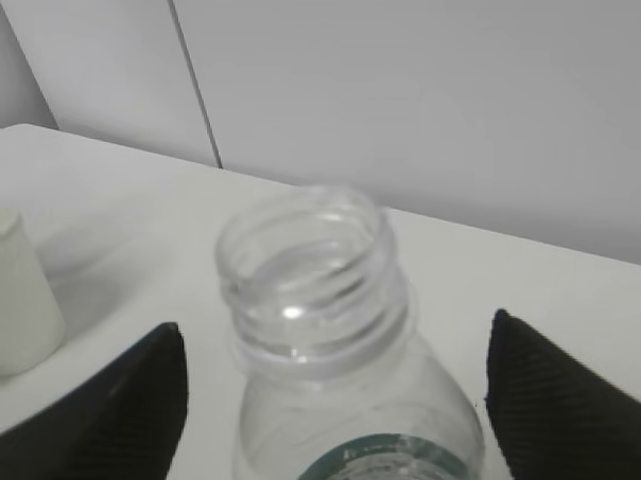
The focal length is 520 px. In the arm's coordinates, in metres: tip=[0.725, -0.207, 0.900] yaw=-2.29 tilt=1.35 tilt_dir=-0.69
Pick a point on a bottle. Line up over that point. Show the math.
Bottle: at (354, 421)
Going straight down, the gripper lands: below the picture
Error right in the picture ≈ -0.005 m
Error up in the picture ≈ 0.070 m
Picture right, in the arm's axes = (cos(yaw), sin(yaw)) = (cos(-2.29), sin(-2.29)) = (-0.659, -0.752)
Picture up, in the arm's axes = (-sin(yaw), cos(yaw)) = (0.752, -0.659)
Move = error right × picture right + error up × picture up = -0.005 × (-0.659, -0.752) + 0.070 × (0.752, -0.659) = (0.056, -0.042) m
New position = tip + move = (0.725, -0.207) + (0.056, -0.042) = (0.781, -0.249) m
Distance to move = √(0.056² + (-0.042)²) = 0.070 m
Lined up before moving (within 0.02 m)? 0.070 ≥ 0.02, so no
